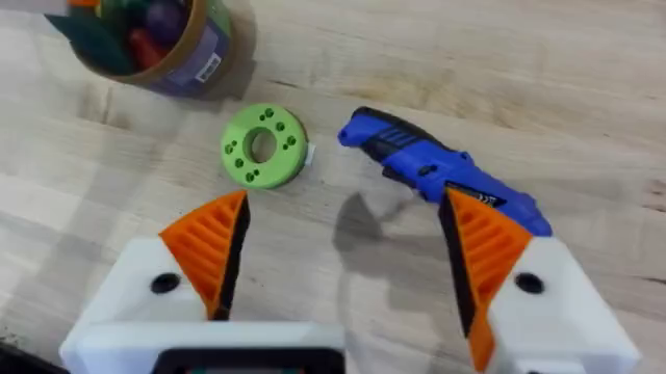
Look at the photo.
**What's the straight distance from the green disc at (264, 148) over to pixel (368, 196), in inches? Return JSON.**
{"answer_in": 4.8}

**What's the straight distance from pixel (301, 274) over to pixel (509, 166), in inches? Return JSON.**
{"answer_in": 9.1}

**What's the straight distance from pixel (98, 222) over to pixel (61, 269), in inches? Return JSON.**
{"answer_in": 2.9}

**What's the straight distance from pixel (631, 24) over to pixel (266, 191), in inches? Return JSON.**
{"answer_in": 15.0}

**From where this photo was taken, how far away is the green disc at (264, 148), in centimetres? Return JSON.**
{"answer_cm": 40.6}

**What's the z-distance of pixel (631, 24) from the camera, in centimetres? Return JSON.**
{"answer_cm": 34.6}

